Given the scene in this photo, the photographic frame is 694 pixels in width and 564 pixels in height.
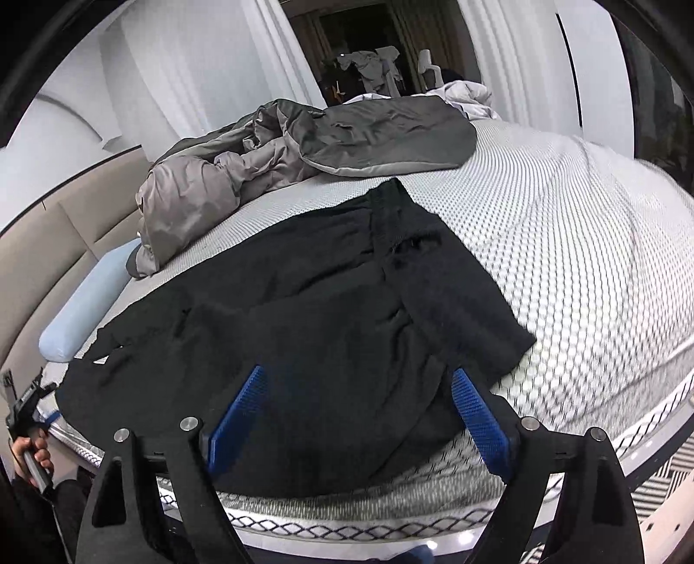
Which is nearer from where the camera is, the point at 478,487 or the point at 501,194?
the point at 478,487

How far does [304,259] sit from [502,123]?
37.50 inches

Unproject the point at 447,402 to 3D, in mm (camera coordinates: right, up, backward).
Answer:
(47, -57, -128)

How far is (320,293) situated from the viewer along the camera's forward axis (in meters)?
0.23

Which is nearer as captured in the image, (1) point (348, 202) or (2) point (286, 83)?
(1) point (348, 202)

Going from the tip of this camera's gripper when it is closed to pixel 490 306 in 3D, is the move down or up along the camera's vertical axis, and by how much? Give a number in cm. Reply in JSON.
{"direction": "up", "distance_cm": 2.9}

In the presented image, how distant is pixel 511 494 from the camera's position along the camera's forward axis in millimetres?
42

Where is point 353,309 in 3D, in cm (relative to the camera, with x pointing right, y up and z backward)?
(-0.4, -1.1, -20.5)

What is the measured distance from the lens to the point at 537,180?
1.103ft

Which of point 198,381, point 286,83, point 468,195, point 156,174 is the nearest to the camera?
point 198,381

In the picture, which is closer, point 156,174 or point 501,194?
point 501,194

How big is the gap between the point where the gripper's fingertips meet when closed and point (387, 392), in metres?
0.03

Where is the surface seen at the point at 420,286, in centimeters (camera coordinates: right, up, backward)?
(4.8, 0.7, -20.2)

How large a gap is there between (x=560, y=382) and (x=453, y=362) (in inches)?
3.24

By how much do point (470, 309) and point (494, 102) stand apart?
2.01 meters

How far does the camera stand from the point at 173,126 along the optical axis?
1346mm

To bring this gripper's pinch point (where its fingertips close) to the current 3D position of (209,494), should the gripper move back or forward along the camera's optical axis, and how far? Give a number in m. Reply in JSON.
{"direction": "back", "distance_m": 0.086}

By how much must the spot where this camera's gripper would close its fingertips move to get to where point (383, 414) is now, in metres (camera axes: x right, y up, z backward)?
(0.012, -0.027, -0.003)

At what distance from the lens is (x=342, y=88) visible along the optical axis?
2.64m

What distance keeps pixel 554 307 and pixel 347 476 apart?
18.5 centimetres

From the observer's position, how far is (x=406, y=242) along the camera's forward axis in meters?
0.27

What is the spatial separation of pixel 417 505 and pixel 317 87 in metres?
2.01

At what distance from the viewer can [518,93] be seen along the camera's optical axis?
1.24 metres

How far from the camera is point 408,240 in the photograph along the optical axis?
0.893 feet

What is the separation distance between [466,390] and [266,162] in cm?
101.5

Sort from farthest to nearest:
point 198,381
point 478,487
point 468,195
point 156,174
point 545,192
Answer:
1. point 156,174
2. point 468,195
3. point 545,192
4. point 198,381
5. point 478,487

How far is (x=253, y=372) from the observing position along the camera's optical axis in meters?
0.10
